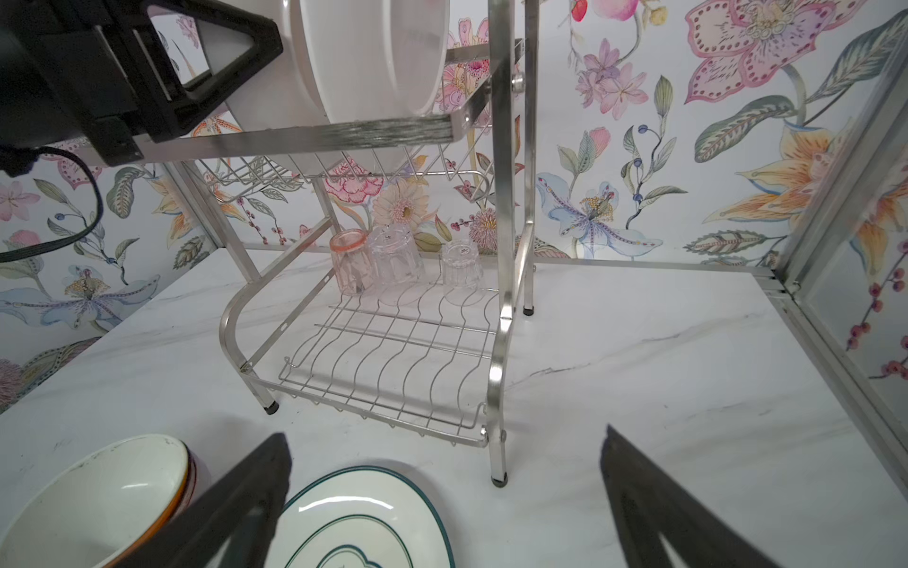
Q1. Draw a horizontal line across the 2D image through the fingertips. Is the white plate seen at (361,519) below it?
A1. yes

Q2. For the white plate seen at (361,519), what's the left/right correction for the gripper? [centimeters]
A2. left by 8 centimeters

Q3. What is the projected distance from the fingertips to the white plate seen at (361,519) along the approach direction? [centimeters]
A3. 11 centimeters

